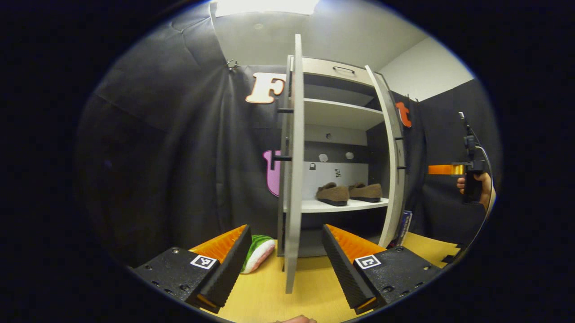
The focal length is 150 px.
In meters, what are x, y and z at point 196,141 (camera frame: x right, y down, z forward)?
(-0.436, -0.126, 0.584)

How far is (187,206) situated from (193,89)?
0.608 meters

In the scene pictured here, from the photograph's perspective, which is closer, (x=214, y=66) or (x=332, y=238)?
(x=332, y=238)

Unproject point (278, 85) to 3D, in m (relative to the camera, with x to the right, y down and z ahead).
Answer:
(-0.059, -0.584, 0.814)

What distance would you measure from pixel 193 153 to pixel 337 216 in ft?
2.669

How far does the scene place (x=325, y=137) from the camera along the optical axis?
73.1cm

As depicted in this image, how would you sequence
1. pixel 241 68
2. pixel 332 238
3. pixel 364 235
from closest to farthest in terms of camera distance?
pixel 332 238
pixel 364 235
pixel 241 68

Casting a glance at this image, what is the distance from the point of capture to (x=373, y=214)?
0.627 meters

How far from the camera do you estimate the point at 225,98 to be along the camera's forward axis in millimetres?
781

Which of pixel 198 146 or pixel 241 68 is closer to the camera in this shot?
pixel 198 146

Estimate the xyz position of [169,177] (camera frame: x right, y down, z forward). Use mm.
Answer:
(-449, 60, 408)

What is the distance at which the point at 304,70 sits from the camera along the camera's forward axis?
500 millimetres

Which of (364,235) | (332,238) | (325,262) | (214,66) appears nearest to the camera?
(332,238)

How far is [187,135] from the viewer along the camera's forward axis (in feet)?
1.678

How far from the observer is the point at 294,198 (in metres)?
0.195

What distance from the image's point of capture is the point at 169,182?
408 mm

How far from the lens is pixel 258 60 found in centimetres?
91.8

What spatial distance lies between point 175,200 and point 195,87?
59.6cm

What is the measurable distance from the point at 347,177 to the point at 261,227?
581 millimetres

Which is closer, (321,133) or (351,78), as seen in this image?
(351,78)

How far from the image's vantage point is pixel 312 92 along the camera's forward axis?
2.179ft

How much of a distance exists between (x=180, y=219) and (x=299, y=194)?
567 millimetres

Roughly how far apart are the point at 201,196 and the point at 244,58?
129.6 cm
